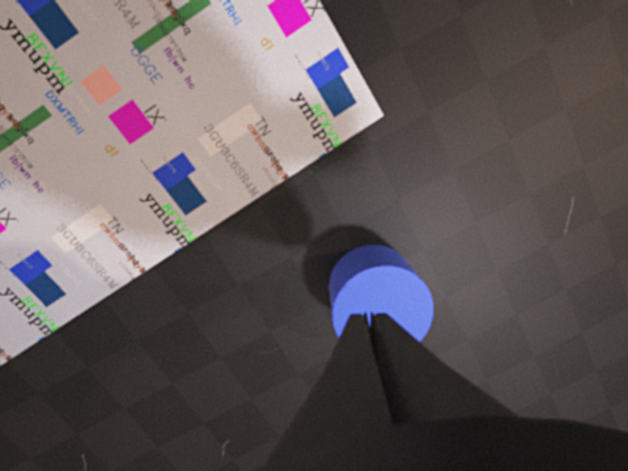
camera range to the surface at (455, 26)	0.144 meters
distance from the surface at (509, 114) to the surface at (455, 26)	0.043 meters
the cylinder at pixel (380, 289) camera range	0.141 meters
